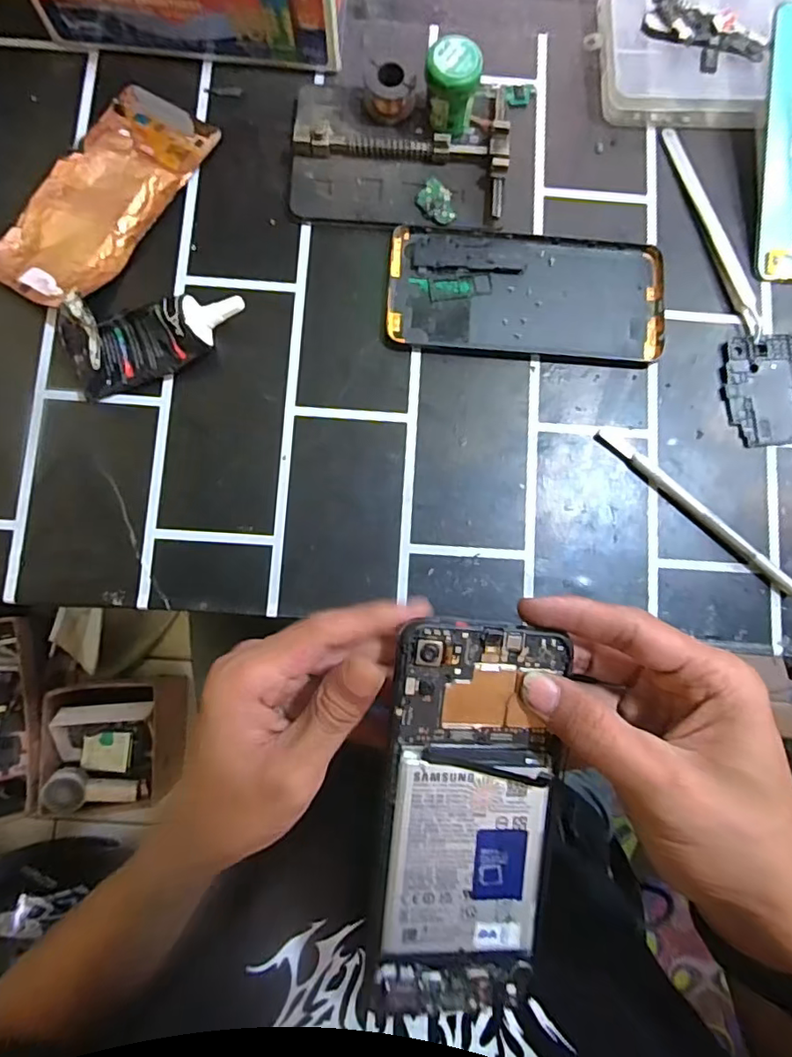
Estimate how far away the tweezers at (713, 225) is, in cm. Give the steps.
Edge pixels: (668, 128), (760, 337)
Real span across the view ≈ 13.9 cm
Span in pixels = √((760 − 668)² + (337 − 128)²) = 228 px
Focal length ≈ 560 px
Depth = focal length × real span ÷ span in pixels = 560 × 13.9 ÷ 228 = 34.1 cm
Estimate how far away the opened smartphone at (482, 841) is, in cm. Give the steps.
Edge pixels: (487, 623), (450, 1014)
Real span across the view ≈ 16.0 cm
Span in pixels = √((487 − 450)² + (1014 − 623)²) = 393 px
Depth = focal length × real span ÷ span in pixels = 560 × 16.0 ÷ 393 = 22.8 cm
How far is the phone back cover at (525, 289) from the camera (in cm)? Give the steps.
Edge pixels: (387, 285), (663, 308)
Real span across the view ≈ 16.5 cm
Span in pixels = √((663 − 387)² + (308 − 285)²) = 277 px
Depth = focal length × real span ÷ span in pixels = 560 × 16.5 ÷ 277 = 33.4 cm
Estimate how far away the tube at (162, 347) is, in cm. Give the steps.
Edge pixels: (57, 317), (245, 308)
Real span across the view ≈ 10.4 cm
Span in pixels = √((245 − 57)² + (317 − 308)²) = 188 px
Depth = focal length × real span ÷ span in pixels = 560 × 10.4 ÷ 188 = 31.0 cm
